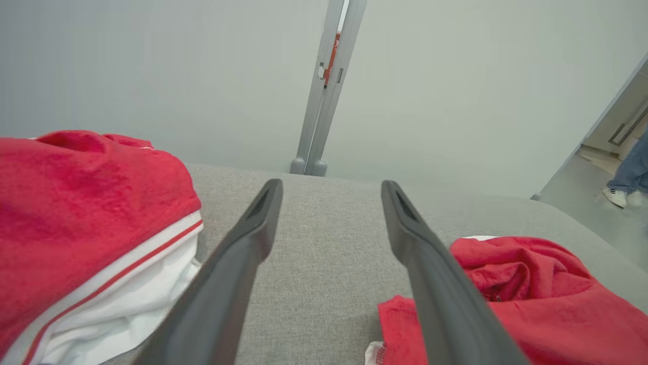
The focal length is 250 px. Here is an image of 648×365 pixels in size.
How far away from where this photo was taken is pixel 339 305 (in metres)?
0.225

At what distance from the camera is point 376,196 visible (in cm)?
41.2

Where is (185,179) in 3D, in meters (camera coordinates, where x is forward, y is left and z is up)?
(0.212, 0.120, -0.003)

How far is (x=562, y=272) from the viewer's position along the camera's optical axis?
0.866 feet

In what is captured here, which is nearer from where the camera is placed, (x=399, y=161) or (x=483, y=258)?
(x=483, y=258)

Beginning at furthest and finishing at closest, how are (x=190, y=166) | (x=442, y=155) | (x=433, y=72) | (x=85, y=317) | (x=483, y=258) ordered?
(x=442, y=155) > (x=433, y=72) > (x=190, y=166) > (x=483, y=258) > (x=85, y=317)

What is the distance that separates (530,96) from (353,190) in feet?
2.369

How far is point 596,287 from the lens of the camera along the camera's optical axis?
245 mm

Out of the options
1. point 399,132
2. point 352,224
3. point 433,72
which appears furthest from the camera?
point 399,132

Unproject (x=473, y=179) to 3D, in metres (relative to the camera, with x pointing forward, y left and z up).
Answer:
(0.893, -0.540, -0.013)

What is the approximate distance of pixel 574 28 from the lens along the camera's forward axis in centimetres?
64.5

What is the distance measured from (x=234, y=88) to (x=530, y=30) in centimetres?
78.1

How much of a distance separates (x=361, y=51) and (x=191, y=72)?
39.2cm

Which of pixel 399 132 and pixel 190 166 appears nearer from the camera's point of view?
pixel 190 166

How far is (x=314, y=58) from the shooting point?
57.7 centimetres

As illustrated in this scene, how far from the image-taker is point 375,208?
1.234 feet

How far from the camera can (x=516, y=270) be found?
0.233 m

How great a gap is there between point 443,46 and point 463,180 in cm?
48.1

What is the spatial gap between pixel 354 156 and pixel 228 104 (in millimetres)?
377

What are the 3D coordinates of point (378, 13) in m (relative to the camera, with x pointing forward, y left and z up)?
(0.549, -0.122, 0.363)

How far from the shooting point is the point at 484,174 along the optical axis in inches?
35.12

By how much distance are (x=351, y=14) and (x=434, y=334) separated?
62.4 centimetres

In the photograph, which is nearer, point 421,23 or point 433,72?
point 421,23
